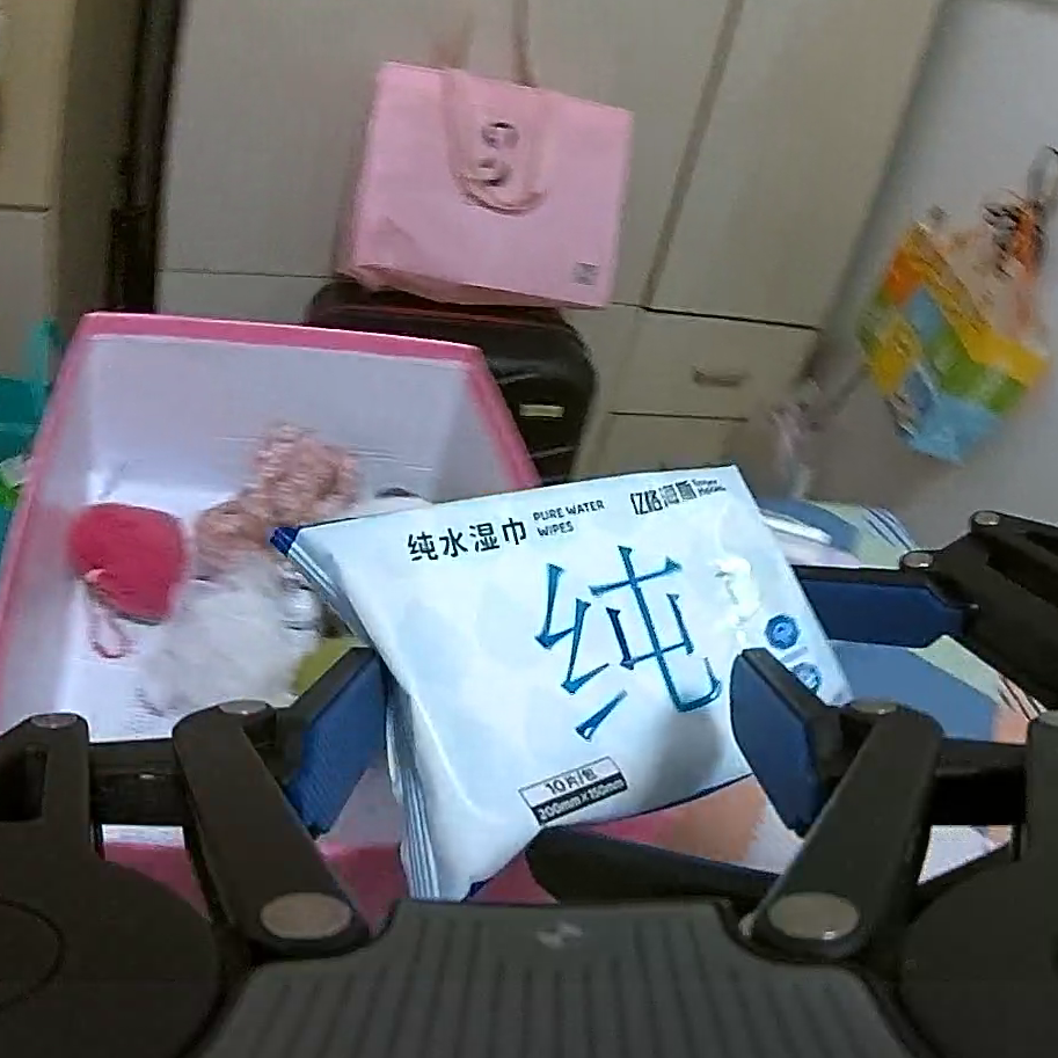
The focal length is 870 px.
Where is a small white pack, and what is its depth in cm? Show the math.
Pixel: (559, 640)
Edges: (514, 492), (638, 812)
Apparent span = √((638 - 514)² + (812 - 492)²) = 343 px
Actual span ≈ 6.9 cm
Depth = focal length × actual span / apparent span = 870 × 6.9 / 343 = 17.5 cm
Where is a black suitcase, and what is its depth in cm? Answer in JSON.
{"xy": [540, 363], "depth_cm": 102.9}
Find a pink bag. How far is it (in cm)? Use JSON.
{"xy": [488, 184], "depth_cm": 97.9}
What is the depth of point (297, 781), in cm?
10.3
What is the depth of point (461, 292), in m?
1.017
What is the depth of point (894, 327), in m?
1.112
